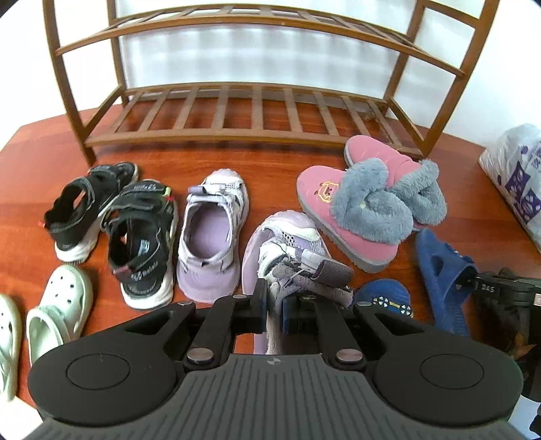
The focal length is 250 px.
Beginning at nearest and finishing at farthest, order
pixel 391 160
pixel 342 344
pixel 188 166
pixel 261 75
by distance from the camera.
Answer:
1. pixel 342 344
2. pixel 391 160
3. pixel 188 166
4. pixel 261 75

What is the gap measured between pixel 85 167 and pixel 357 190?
495 millimetres

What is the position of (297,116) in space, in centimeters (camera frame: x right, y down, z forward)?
(4.1, -20.2, 45.7)

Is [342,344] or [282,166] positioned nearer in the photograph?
[342,344]

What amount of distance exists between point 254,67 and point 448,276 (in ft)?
1.832

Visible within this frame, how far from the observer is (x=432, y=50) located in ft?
1.419

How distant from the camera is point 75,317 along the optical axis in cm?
21.5

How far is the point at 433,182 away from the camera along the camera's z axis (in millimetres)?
325

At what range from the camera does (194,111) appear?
52.3 cm

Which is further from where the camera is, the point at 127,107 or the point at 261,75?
the point at 261,75

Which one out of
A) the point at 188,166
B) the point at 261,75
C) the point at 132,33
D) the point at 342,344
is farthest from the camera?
the point at 261,75

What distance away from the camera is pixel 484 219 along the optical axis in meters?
0.441

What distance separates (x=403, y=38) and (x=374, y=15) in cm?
9.1

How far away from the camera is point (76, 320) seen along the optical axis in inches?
8.46

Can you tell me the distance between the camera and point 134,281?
0.740 ft

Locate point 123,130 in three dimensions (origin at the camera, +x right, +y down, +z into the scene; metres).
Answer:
(-0.340, -0.205, 0.464)

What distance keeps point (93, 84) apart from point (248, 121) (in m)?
0.460

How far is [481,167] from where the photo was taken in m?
0.575

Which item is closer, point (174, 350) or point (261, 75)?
point (174, 350)

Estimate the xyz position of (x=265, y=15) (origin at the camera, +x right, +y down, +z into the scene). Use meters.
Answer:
(-0.014, -0.260, 0.242)

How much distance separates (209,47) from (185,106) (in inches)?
6.45

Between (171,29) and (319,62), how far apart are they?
0.349 metres

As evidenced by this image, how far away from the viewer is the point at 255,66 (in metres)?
0.506
